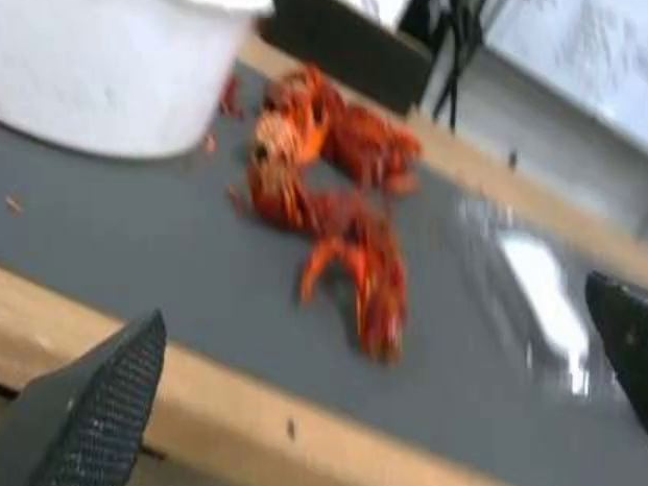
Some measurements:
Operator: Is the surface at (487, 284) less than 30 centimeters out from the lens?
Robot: no
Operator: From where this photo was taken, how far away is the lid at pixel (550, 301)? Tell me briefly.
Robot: It's about 38.7 centimeters away.
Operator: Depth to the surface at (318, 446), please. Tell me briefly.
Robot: I'd estimate 21.5 centimeters.
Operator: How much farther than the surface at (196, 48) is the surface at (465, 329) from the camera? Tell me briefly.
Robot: 6.1 centimeters, approximately.
